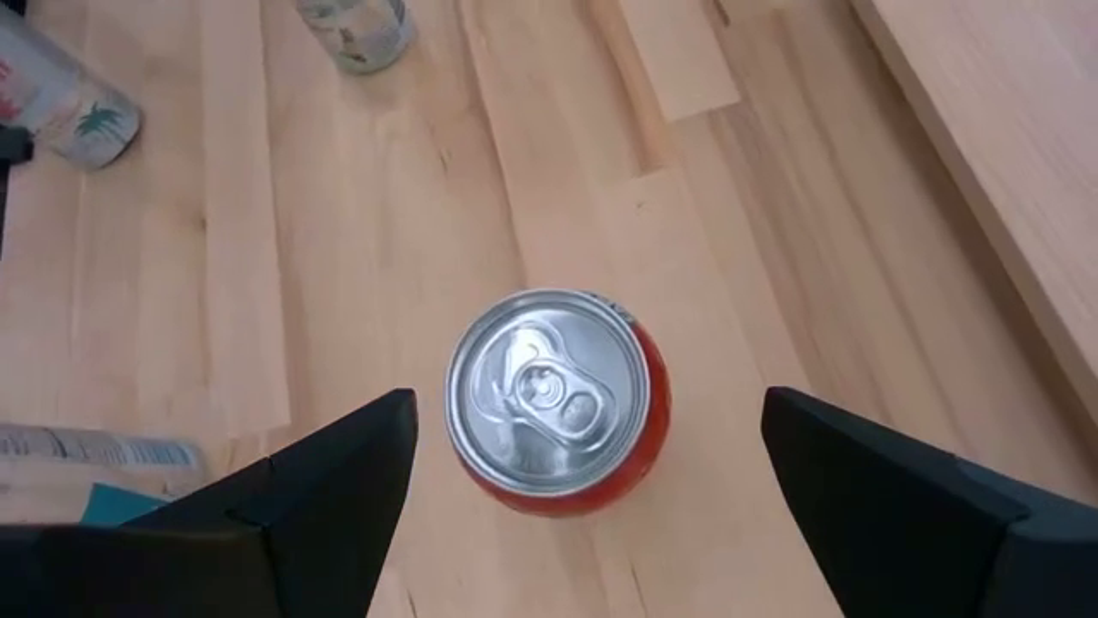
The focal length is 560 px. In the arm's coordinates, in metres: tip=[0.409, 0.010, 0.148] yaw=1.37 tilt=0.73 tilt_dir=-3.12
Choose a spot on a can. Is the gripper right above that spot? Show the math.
Can: at (558, 385)
Going straight down, the gripper lands at: (613, 429)
Gap right in the image ≈ -0.014 m
Gap up in the image ≈ 0.012 m
Image right, in the arm's axes = (cos(yaw), sin(yaw)) = (cos(1.37), sin(1.37)) = (0.199, 0.980)
Image up, in the arm's axes = (-sin(yaw), cos(yaw)) = (-0.980, 0.199)
Move = gap right × image right + gap up × image up = -0.014 × (0.199, 0.980) + 0.012 × (-0.980, 0.199) = (-0.015, -0.011) m
New position = tip + move = (0.409, 0.010) + (-0.015, -0.011) = (0.394, -0.001) m
Length of the move = √((-0.015)² + (-0.011)²) = 0.019 m
Lined up (within 0.02 m)? 0.019 < 0.02, so yes
